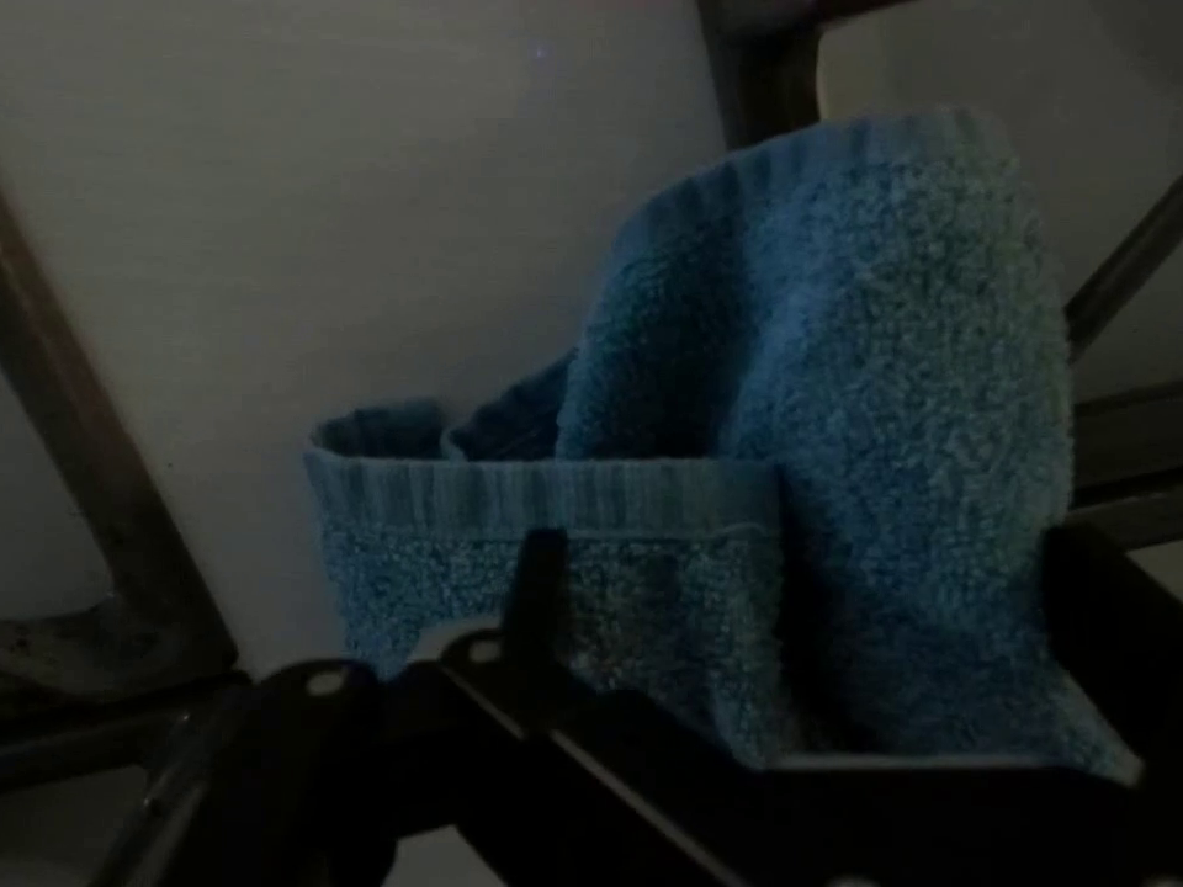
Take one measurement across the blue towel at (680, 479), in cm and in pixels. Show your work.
Actual size: about 13.7 cm
Edge pixels: (320, 522), (1069, 434)
Apparent size = sqrt((1069 - 320)^2 + (522 - 434)^2) = 754 px
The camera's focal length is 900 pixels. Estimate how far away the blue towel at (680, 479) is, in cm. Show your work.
Depth = focal length * actual size / apparent size = 900 * 13.7 / 754 = 16.4 cm
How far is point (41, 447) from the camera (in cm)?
20.8
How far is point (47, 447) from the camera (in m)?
0.203
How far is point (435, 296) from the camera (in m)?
0.192
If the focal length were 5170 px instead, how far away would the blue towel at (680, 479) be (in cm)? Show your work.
Depth = focal length * actual size / apparent size = 5170 * 13.7 / 754 = 93.9 cm
